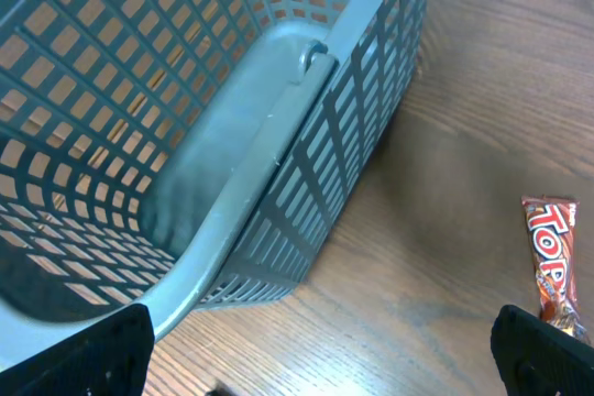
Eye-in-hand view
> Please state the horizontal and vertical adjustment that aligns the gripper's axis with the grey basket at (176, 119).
0.179 m left / 0.034 m down
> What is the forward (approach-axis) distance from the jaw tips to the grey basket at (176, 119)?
Around 0.370 m
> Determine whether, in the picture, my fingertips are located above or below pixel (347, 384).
Above
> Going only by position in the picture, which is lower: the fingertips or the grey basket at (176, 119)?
The fingertips
